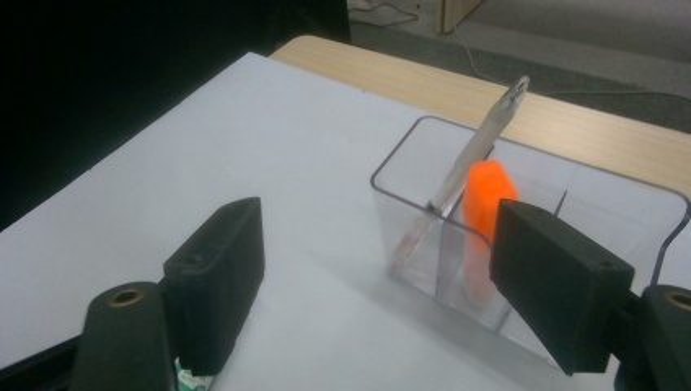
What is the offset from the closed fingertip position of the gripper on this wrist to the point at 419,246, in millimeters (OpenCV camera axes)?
(33, 22, 85)

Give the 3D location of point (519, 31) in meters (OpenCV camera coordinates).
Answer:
(0.802, -0.756, 1.622)

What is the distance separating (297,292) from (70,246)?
0.742 ft

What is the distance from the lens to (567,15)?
5.375 ft

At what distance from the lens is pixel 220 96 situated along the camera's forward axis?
0.434 m

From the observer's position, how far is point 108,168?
38.2 cm

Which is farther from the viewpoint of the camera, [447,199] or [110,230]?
[110,230]

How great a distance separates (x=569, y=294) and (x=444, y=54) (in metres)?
1.712

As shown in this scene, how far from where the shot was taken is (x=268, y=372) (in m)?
0.230

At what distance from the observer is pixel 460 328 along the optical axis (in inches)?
8.98

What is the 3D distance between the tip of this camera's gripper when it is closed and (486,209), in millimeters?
60

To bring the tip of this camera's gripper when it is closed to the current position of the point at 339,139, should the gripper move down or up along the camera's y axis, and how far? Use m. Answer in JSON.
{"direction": "up", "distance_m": 0.063}

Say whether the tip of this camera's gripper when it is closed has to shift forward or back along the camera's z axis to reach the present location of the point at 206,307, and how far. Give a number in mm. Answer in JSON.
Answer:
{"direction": "back", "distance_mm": 47}

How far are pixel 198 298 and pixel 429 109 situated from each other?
36.9 cm

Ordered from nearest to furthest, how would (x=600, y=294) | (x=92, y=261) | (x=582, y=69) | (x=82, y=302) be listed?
(x=600, y=294) < (x=82, y=302) < (x=92, y=261) < (x=582, y=69)

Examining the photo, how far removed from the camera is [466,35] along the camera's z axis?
1.669 metres

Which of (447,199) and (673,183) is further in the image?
(673,183)

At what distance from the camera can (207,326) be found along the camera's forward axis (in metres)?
0.066

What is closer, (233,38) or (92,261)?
(92,261)

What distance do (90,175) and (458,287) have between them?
0.391 meters

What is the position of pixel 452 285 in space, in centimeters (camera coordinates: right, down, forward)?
(6.3, 5.3, 20.8)

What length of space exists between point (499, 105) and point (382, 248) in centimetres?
14.0

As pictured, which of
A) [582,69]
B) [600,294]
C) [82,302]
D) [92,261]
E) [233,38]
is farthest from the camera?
[582,69]

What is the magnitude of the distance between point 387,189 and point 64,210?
34.4cm

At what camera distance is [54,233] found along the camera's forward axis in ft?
1.099

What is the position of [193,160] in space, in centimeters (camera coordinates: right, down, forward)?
(-15.9, -3.7, 36.9)

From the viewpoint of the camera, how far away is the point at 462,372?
21.3cm
